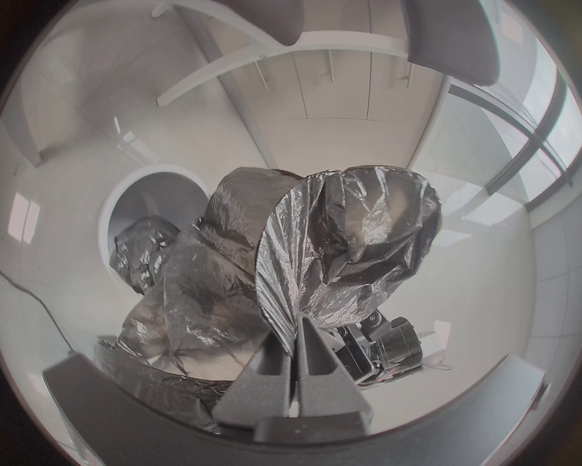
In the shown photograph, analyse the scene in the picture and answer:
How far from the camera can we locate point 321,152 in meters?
0.675

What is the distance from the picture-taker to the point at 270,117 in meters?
0.550

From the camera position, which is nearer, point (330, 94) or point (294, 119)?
point (330, 94)

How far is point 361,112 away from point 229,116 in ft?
1.759

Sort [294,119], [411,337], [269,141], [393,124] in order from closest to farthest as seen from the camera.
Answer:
[411,337] → [393,124] → [294,119] → [269,141]

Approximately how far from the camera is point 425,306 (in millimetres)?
807

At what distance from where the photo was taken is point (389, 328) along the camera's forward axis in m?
0.153

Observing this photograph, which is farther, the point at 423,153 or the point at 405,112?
the point at 423,153

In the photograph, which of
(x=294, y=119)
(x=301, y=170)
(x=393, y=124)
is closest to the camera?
(x=393, y=124)

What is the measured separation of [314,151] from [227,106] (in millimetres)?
443

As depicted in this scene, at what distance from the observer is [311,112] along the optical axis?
1.603ft

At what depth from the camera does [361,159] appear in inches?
25.12

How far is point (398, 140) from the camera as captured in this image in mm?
475

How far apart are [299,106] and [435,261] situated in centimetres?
128.4

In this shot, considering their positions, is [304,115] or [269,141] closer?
[304,115]

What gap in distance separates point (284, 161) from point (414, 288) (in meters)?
1.169

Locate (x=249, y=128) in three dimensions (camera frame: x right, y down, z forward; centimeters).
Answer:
(-21.0, -52.8, 68.6)

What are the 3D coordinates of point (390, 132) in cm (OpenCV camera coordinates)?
(36.7, -37.5, 45.9)

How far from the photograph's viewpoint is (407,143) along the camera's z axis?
0.472 meters

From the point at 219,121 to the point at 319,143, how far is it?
0.431 m

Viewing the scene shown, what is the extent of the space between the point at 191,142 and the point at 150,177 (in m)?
0.365

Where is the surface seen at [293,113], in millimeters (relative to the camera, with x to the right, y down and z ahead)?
(8, -458, 507)

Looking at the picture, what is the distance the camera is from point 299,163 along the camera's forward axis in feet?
2.562
